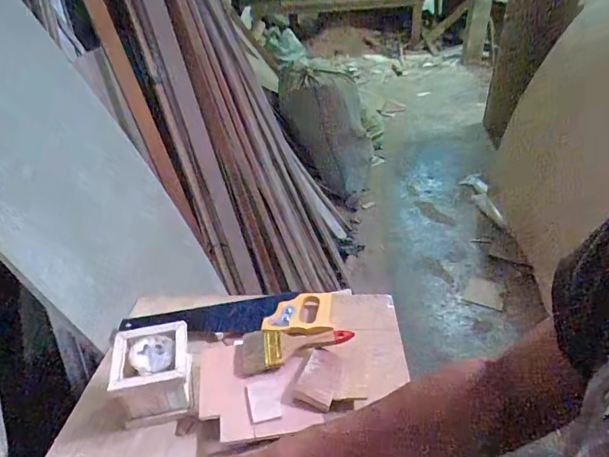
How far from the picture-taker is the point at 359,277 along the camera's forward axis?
211.7cm

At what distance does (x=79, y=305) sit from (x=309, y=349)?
0.427 m

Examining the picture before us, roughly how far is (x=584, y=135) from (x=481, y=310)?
1334 mm

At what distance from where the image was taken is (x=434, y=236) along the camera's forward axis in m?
2.604

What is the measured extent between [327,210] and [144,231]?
1403 millimetres

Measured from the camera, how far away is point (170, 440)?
668 millimetres

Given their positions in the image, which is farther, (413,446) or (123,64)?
(123,64)

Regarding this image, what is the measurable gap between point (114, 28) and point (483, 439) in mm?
1263

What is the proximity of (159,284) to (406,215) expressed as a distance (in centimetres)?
196.4

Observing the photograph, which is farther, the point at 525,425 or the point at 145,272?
the point at 145,272

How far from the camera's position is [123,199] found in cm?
114.3

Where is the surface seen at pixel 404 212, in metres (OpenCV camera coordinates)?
(0.676, -0.109, 2.883)

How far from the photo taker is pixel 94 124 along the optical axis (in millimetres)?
1024

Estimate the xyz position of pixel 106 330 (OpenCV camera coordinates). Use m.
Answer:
(-0.380, 0.196, 0.813)

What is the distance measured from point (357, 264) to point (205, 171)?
1.039m

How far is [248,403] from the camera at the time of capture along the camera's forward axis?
666 mm

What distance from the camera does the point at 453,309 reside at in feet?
6.650

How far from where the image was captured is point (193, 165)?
1.456 metres

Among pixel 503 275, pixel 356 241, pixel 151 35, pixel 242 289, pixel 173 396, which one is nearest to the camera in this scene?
pixel 173 396

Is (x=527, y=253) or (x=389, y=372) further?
(x=527, y=253)

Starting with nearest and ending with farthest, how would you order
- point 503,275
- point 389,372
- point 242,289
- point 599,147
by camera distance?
point 389,372 < point 599,147 < point 242,289 < point 503,275

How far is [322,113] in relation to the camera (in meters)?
2.741

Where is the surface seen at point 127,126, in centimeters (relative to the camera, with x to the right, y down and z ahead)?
(-52.5, -30.1, 126.4)
